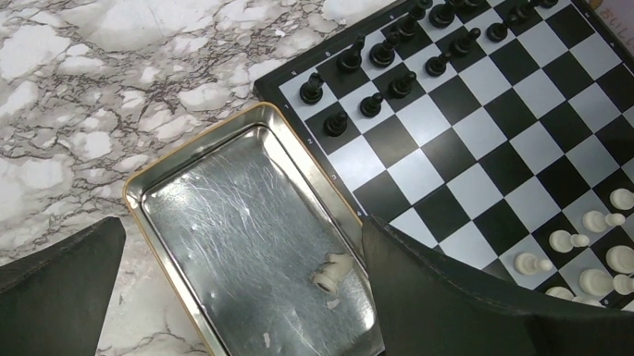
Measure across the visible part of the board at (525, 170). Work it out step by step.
Physical size ≈ 26.0 cm
Endpoints: (387, 7), (613, 274)
Size in the image = √((613 - 387)² + (274 - 7)²) = 350 px
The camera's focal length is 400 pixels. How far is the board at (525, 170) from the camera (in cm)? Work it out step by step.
Depth = focal length × physical size / size in the image = 400 × 26.0 / 350 = 29.7 cm
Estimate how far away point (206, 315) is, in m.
0.28
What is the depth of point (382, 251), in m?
0.12
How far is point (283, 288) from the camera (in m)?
0.29
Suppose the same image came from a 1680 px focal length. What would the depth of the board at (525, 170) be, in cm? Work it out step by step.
Depth = focal length × physical size / size in the image = 1680 × 26.0 / 350 = 124.8 cm
